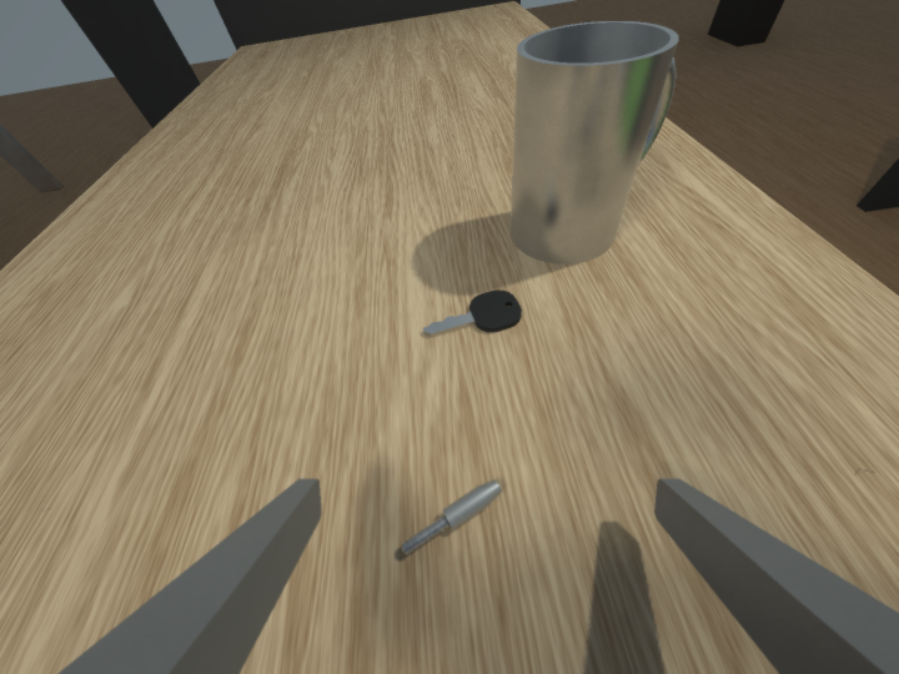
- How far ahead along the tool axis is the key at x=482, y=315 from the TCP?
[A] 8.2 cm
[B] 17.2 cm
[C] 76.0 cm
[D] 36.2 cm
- [A] 8.2 cm
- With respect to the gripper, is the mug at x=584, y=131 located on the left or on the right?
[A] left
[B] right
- [B] right
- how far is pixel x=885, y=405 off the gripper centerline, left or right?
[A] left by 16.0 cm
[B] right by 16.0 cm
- [B] right by 16.0 cm
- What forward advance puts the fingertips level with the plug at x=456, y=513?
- 1.0 cm
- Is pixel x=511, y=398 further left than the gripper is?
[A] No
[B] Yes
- [A] No
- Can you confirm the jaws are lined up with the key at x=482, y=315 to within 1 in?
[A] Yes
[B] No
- [B] No
